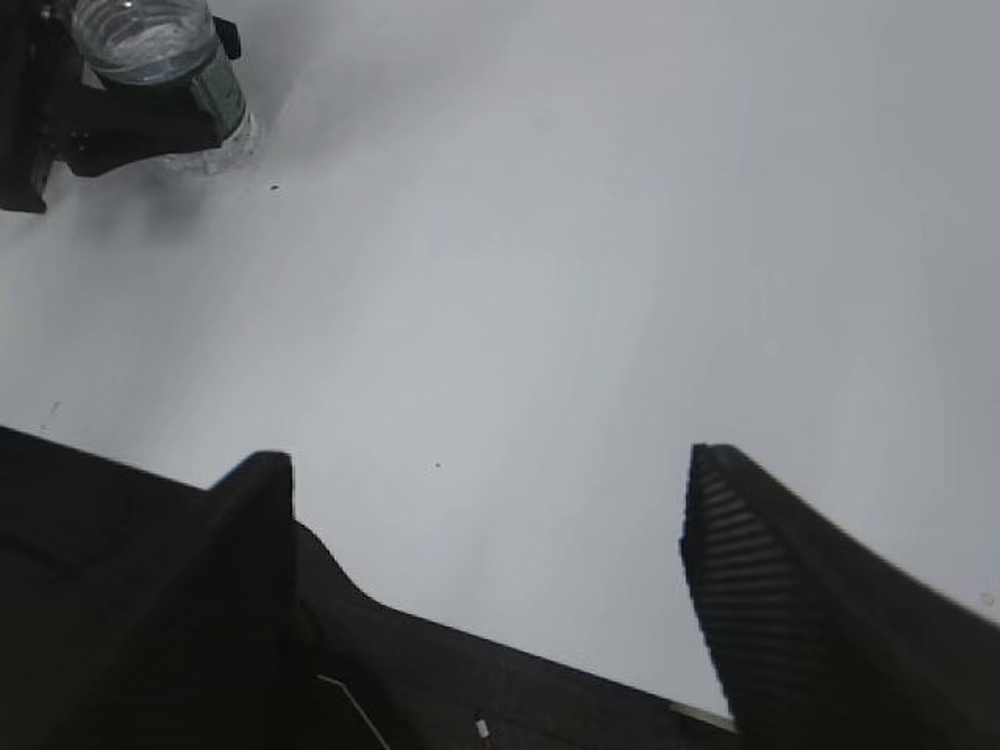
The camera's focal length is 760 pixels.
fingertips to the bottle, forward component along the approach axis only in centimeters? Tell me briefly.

Close to 27.0 cm.

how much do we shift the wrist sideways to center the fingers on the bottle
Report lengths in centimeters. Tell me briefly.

It comes to 14.8 cm left.

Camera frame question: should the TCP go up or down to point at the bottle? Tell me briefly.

Move up in the image.

